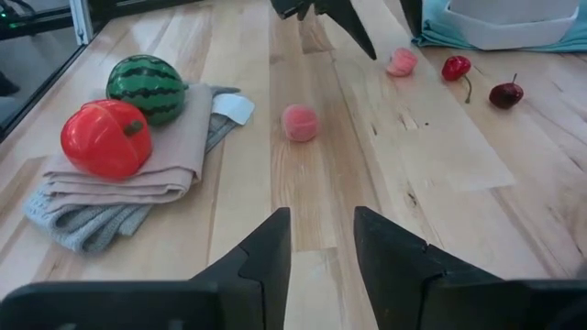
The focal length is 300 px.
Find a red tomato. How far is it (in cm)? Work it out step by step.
Pixel: (106, 146)
Opposite edges: (95, 174), (120, 100)
Size in pixels = sqrt((120 - 95)^2 + (174 - 100)^2) = 78 px
Physical size ≈ 5.7 cm
Distance = focal length * physical size / size in pixels = 300 * 5.7 / 78 = 21.9 cm
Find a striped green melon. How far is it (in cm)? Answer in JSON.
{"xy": [145, 83], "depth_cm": 23.6}
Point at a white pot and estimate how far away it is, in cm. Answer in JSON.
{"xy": [488, 36], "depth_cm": 30.1}
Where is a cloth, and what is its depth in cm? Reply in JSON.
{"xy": [441, 35], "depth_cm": 33.2}
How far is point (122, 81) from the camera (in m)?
0.23
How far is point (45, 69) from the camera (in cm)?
47.3
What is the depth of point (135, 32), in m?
0.52
